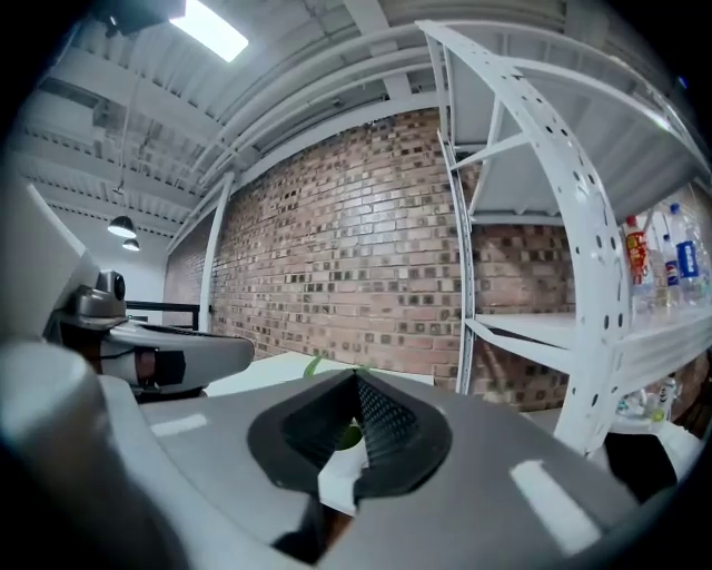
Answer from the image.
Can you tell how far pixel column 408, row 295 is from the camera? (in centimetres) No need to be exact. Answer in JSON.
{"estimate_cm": 73}
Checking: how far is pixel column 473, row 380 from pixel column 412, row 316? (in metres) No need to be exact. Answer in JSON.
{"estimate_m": 0.38}
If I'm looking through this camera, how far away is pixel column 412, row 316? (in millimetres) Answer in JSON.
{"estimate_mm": 708}
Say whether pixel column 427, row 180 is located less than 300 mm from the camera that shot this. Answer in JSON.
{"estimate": false}
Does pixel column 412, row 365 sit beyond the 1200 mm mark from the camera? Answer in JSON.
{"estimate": false}
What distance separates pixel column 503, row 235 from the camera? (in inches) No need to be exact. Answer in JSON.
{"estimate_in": 23}
